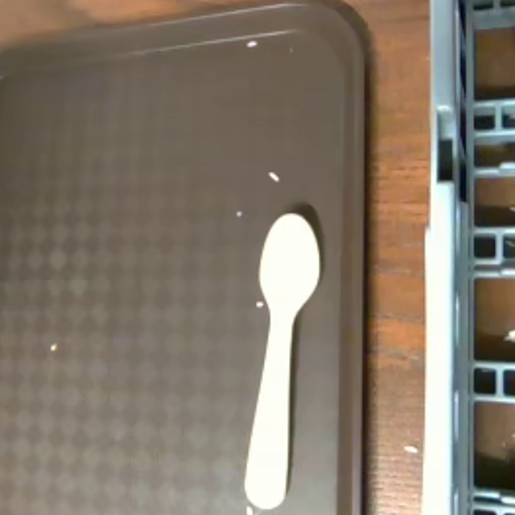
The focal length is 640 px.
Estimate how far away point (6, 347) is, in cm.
42.6
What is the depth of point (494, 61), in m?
0.339
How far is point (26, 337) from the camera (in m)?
0.421
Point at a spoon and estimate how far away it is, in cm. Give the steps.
Position in the image: (288, 255)
Edges: (254, 503), (297, 216)
Apparent span = sqrt((297 - 254)**2 + (503 - 216)**2) = 290 px
Actual span ~ 16.0 cm
Depth = focal length * actual span / apparent span = 640 * 16.0 / 290 = 35.3 cm
